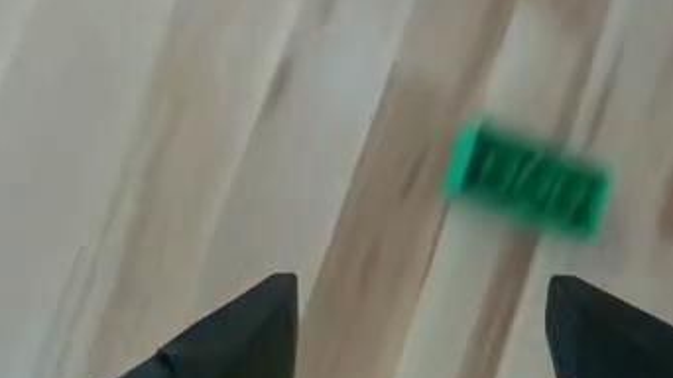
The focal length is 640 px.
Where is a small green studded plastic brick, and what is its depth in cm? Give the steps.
Location: (514, 174)
Opposite edges: (516, 218), (541, 145)
Size in pixels = √((541 - 516)² + (218 - 145)²) = 77 px
Physical size ≈ 3.1 cm
Distance from the camera = focal length × physical size / size in pixels = 640 × 3.1 / 77 = 25.8 cm
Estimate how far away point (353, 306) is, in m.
0.260
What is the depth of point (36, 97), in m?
0.233
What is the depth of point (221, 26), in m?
0.251
